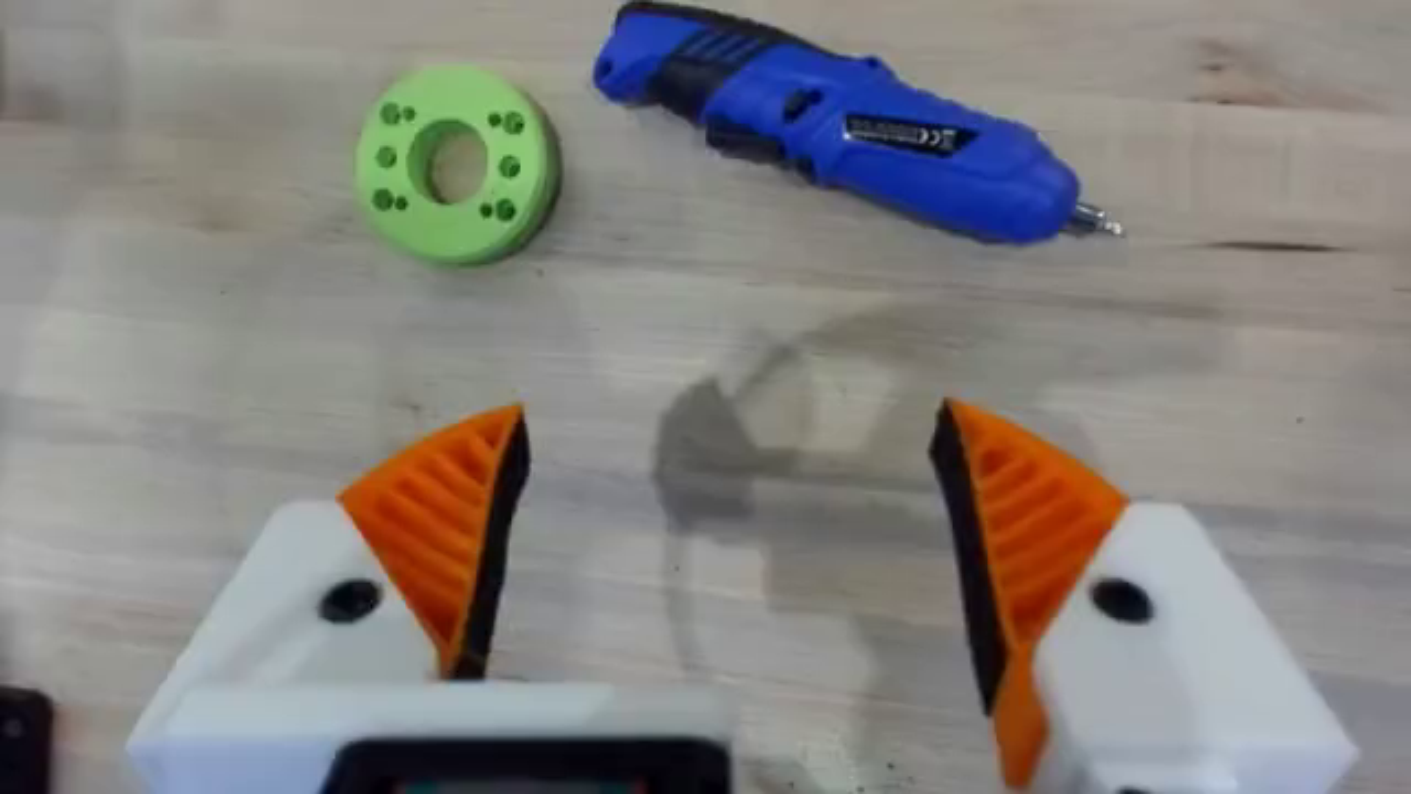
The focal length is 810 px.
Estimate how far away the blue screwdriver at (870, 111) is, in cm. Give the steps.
Actual span ≈ 5.1 cm
Edge pixels: (844, 188), (886, 67)
Span in pixels = sqrt((886 - 844)^2 + (188 - 67)^2) = 128 px
Distance = focal length * actual span / span in pixels = 810 * 5.1 / 128 = 32.3 cm
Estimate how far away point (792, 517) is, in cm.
36.6
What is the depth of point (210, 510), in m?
0.400
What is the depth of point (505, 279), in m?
0.379
